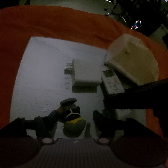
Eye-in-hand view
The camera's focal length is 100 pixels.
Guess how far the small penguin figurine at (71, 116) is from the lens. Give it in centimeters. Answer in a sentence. In this image, the depth of the small penguin figurine at (71, 116) is roughly 14.8 cm.
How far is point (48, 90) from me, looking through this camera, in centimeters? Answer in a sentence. From the lens, point (48, 90) is about 18.7 cm away.
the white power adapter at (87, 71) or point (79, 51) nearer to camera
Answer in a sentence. Of the white power adapter at (87, 71) and point (79, 51), the shallower in depth is the white power adapter at (87, 71).
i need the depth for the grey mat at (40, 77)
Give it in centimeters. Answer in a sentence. In this image, the depth of the grey mat at (40, 77) is roughly 19.3 cm.
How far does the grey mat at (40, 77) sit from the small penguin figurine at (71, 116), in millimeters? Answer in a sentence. A straight line from the small penguin figurine at (71, 116) to the grey mat at (40, 77) would be 108 mm long.
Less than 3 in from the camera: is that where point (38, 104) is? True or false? False
